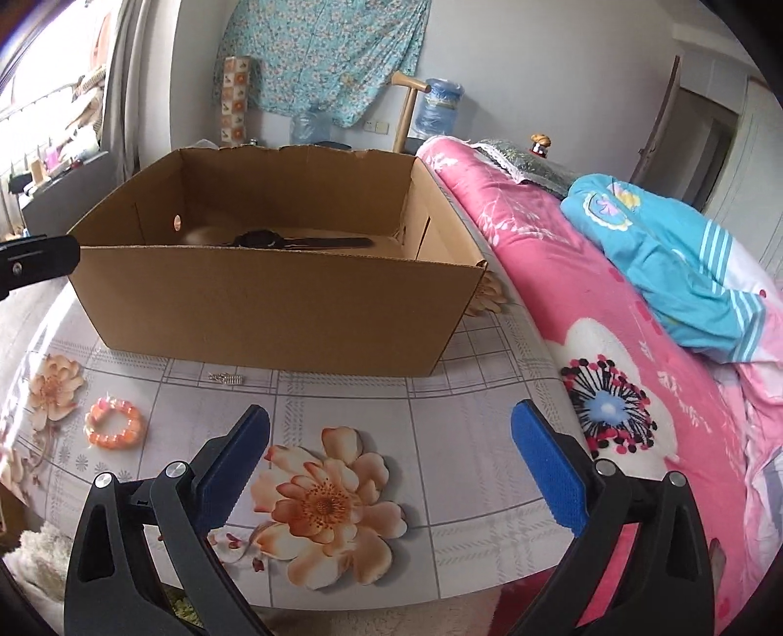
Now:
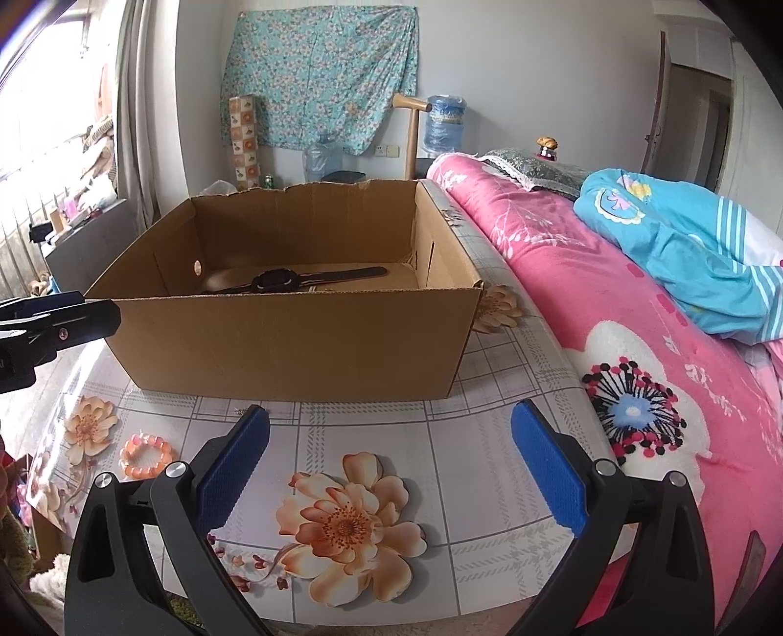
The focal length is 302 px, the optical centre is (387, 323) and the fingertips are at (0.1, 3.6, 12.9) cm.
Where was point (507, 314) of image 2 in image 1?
[492, 299]
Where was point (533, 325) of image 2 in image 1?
[516, 313]
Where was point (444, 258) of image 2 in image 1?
[441, 234]
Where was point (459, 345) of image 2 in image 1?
[451, 324]
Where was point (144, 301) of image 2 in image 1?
[123, 249]
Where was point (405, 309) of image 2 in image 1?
[401, 281]
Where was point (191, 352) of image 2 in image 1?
[166, 309]
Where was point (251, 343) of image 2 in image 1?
[234, 302]
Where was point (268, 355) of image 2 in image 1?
[251, 316]
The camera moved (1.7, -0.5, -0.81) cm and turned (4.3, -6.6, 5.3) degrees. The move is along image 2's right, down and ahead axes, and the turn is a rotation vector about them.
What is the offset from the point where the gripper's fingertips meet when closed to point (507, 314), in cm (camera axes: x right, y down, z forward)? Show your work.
Same point in image 1: (492, 299)
Lens distortion: too large to triangulate
Depth by eye ~ 30.1 cm
Right of the camera ~ 12.7 cm
Down from the camera ~ -1.0 cm
From the fingertips = (right, down, depth) - fingertips = (12.7, -1.0, 30.1) - (0.1, 3.6, 12.9) = (12.6, -4.6, 17.2) cm
Between the fingers? no
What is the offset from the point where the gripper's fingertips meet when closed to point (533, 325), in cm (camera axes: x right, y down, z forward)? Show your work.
Same point in image 1: (516, 313)
Lens distortion: too large to triangulate
Depth by eye ~ 28.7 cm
Right of the camera ~ 15.1 cm
Down from the camera ~ 0.2 cm
From the fingertips = (right, down, depth) - fingertips = (15.1, 0.2, 28.7) - (0.1, 3.6, 12.9) = (15.0, -3.4, 15.8) cm
Between the fingers? no
